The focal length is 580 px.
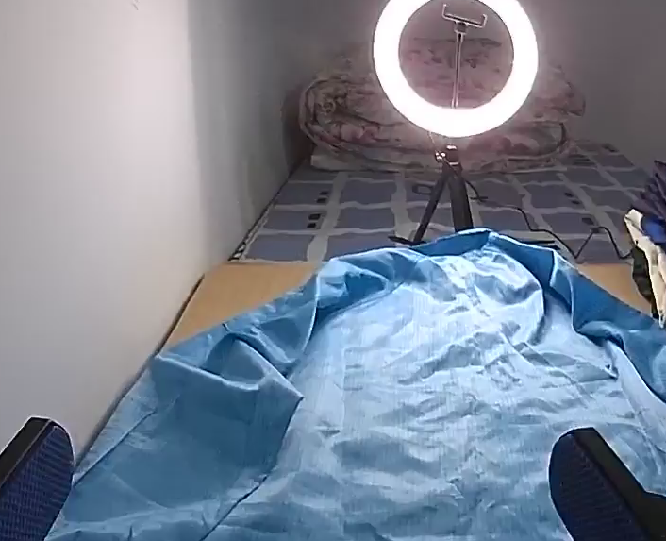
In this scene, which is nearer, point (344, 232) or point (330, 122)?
point (344, 232)

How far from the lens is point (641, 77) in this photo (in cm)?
168.4

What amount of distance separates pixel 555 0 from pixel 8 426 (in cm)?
179.2

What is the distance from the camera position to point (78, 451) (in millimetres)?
560

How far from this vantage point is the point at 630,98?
67.56 inches

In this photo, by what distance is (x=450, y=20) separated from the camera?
883 millimetres

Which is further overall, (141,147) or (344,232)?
(344,232)

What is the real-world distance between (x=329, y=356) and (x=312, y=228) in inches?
19.91

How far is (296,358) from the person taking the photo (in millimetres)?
709

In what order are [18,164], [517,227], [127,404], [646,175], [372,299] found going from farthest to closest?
[646,175] > [517,227] > [372,299] > [127,404] > [18,164]

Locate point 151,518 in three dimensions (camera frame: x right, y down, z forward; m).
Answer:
(-0.158, 0.219, 0.463)

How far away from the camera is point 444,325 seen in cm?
78.6

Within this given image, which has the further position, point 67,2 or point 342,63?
point 342,63

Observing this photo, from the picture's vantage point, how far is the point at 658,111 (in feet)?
5.68

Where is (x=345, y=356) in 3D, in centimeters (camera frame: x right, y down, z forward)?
(1.6, 10.7, 72.3)

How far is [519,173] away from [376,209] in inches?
18.72

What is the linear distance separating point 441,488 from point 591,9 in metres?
1.66

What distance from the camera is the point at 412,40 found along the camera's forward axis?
898 mm

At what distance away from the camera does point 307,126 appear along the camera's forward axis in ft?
4.92

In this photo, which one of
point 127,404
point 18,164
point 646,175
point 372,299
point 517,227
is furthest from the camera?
point 646,175

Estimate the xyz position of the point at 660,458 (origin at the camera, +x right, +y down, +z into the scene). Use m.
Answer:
(0.337, 0.191, 0.506)

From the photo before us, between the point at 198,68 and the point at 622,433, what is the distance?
31.03 inches

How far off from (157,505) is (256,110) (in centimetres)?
91.4
